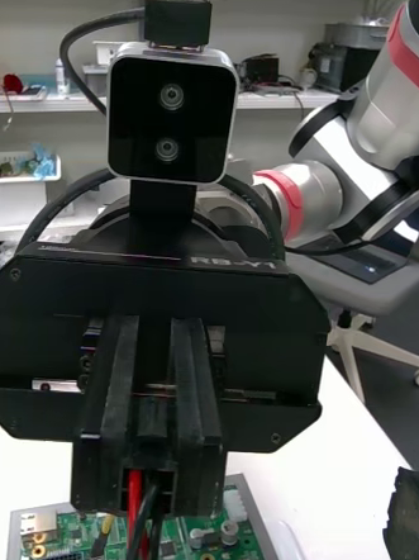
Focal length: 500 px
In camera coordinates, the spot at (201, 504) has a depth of 10.5 cm.
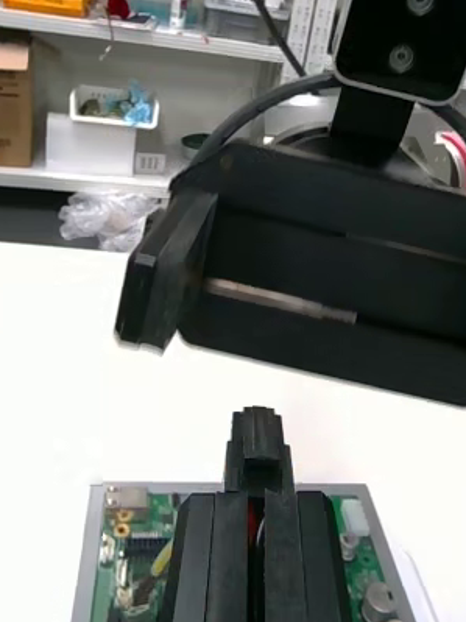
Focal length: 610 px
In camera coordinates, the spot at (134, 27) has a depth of 234.3 cm.
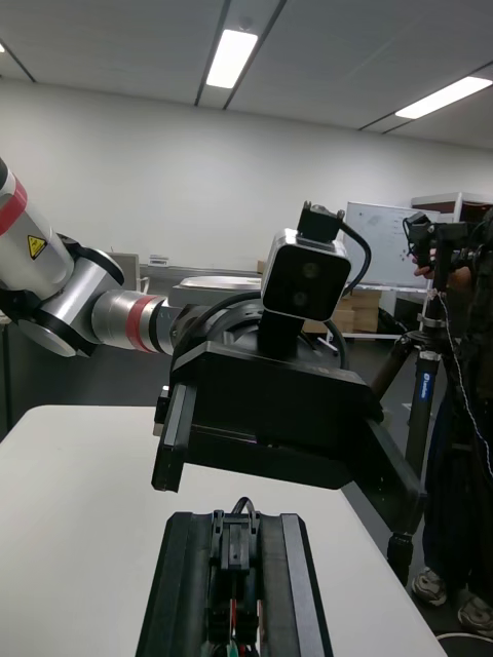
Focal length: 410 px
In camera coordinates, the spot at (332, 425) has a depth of 21.7 cm.
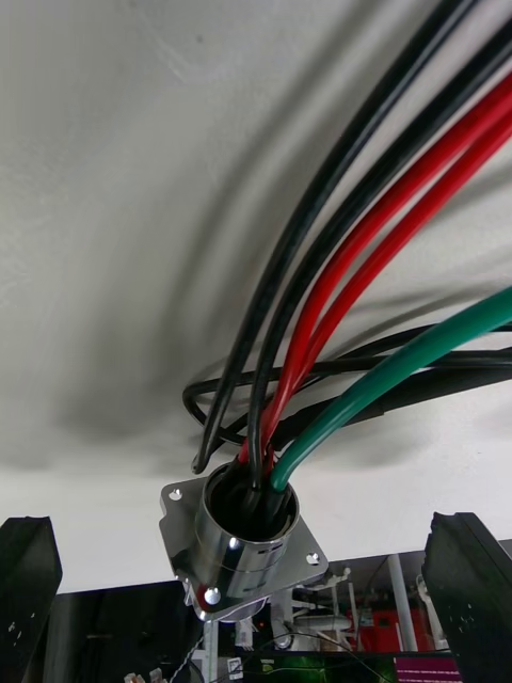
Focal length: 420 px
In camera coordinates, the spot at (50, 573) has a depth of 9.8 cm.
